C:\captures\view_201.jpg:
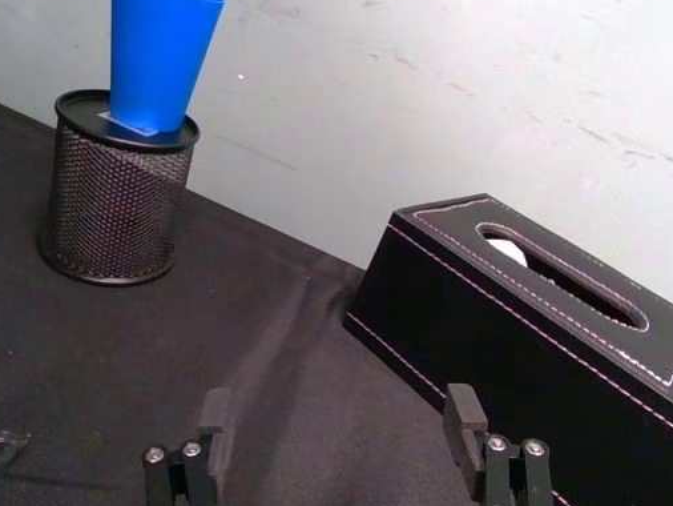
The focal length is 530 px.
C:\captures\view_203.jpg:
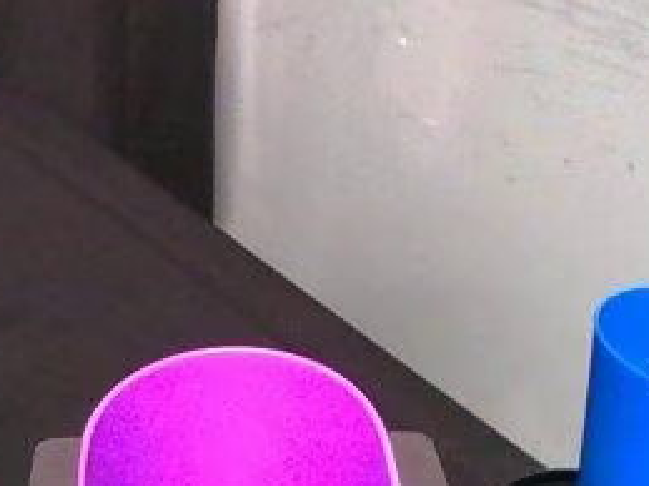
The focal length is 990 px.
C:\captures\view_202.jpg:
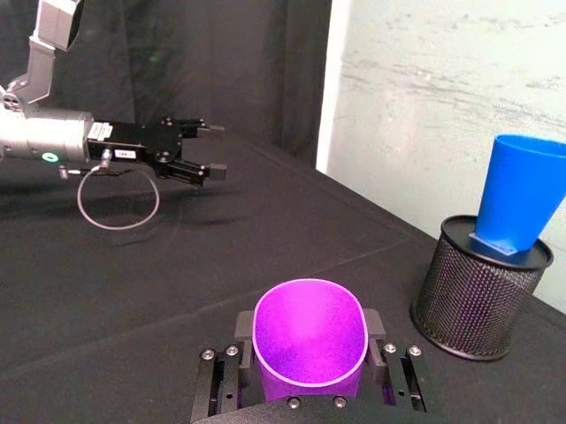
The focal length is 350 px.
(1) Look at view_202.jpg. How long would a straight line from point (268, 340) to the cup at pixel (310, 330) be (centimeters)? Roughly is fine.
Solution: Around 2 cm, point to point.
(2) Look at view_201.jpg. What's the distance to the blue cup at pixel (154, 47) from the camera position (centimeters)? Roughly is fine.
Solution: Looks like 28 cm.
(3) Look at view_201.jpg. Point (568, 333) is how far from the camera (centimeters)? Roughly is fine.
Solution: About 27 cm from the camera.
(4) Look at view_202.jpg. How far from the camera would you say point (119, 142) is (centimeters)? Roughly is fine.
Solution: Approximately 38 cm.
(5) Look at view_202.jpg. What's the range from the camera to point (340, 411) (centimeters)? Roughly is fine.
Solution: The depth is 10 cm.
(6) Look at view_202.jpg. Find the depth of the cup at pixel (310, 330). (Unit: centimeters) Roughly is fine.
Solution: Roughly 17 cm from the viewpoint.
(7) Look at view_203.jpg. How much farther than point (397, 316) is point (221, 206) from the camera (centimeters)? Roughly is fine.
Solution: That's about 18 cm.
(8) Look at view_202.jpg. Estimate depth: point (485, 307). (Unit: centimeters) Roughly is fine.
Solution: Roughly 27 cm.
